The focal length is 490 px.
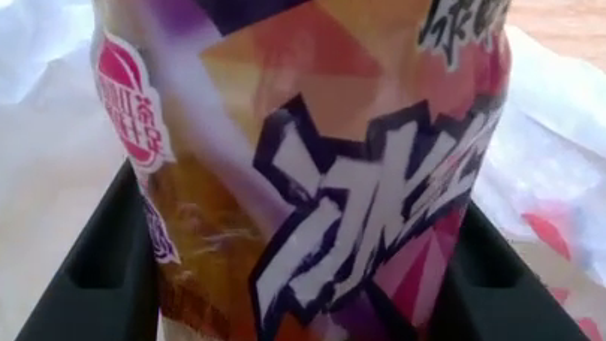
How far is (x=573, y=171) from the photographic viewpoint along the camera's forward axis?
20.4 centimetres

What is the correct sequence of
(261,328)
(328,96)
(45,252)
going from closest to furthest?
(328,96)
(261,328)
(45,252)

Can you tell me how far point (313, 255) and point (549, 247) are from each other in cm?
17.4

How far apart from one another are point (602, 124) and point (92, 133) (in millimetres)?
184

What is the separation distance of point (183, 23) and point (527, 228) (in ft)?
0.649

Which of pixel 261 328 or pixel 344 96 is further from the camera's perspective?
pixel 261 328

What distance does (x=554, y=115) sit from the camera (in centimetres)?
20.5

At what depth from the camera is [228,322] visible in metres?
0.079

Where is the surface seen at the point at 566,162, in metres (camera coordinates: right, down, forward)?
(0.101, -0.003, 0.205)

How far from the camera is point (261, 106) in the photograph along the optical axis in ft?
0.183

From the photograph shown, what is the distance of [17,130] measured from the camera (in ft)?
0.368

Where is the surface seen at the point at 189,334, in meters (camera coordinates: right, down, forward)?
(-0.021, 0.030, 0.086)

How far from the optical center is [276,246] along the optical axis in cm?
6.7

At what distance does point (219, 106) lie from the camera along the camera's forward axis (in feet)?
0.184

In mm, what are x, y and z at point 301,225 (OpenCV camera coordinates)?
(-1, 7, 65)

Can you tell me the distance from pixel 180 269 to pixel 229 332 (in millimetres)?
13

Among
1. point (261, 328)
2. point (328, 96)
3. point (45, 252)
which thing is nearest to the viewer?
point (328, 96)

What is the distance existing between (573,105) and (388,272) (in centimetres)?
16.3

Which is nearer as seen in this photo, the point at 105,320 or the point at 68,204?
the point at 105,320

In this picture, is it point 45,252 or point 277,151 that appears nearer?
point 277,151

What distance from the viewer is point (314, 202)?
63 mm

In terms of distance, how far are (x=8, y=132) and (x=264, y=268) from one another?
0.263ft

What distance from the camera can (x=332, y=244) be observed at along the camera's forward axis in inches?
2.66
